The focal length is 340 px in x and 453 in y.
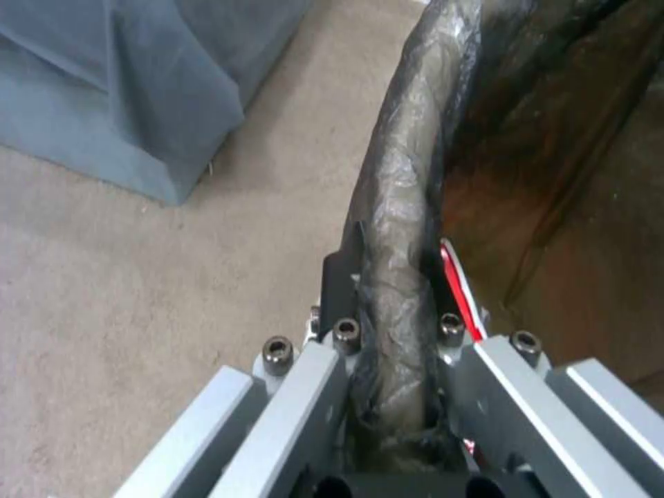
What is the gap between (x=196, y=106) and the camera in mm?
428

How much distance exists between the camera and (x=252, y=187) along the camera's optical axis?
23.47 inches

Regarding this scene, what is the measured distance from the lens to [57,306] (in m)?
0.471

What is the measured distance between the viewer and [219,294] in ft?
1.611

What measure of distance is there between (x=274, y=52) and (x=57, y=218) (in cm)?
43.7

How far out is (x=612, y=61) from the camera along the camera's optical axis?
0.169 meters

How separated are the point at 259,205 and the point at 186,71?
21.0 cm

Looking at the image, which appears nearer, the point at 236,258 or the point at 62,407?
the point at 62,407

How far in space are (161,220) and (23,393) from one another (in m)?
0.241

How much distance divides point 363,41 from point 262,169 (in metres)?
0.418

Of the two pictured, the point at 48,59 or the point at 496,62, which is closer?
the point at 496,62

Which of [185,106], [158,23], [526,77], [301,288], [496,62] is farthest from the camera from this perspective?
[301,288]

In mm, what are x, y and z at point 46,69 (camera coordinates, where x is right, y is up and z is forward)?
(-381, 185, 447)

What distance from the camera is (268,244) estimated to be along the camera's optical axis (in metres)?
0.539

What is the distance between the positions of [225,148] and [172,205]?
132mm

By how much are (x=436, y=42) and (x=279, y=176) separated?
0.507m

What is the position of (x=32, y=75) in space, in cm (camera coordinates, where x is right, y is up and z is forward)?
(-41.6, 18.7, 46.6)

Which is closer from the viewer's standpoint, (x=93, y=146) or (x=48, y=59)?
(x=48, y=59)

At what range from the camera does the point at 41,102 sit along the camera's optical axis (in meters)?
0.499

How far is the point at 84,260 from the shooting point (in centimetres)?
51.0

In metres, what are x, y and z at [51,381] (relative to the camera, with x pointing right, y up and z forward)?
(-0.352, -0.119, 0.421)

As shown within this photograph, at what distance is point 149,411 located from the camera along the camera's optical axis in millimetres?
409

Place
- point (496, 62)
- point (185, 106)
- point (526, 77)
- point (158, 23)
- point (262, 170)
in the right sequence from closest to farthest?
point (496, 62)
point (526, 77)
point (158, 23)
point (185, 106)
point (262, 170)
